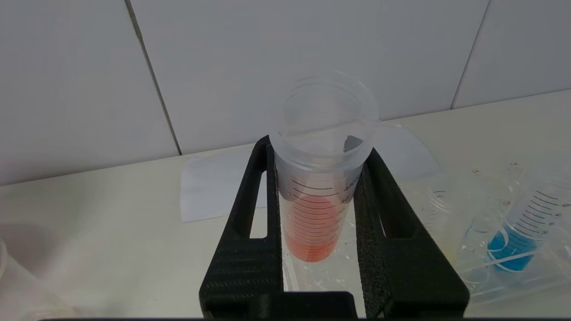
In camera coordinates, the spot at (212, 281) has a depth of 6.9 cm.
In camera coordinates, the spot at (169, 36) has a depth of 30.7 cm.
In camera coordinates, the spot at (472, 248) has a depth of 28.3 cm.
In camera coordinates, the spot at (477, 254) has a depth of 27.7 cm.
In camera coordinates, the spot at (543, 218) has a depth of 20.1 cm.
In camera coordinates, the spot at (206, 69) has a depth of 33.9 cm.
